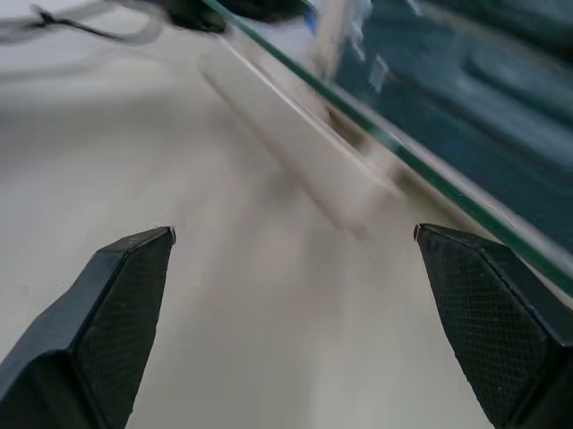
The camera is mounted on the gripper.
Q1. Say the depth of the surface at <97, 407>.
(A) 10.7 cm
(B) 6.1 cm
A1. B

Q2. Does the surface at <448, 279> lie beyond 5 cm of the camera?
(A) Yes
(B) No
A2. A

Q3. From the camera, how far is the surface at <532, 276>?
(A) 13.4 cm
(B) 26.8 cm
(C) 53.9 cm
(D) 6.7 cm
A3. D

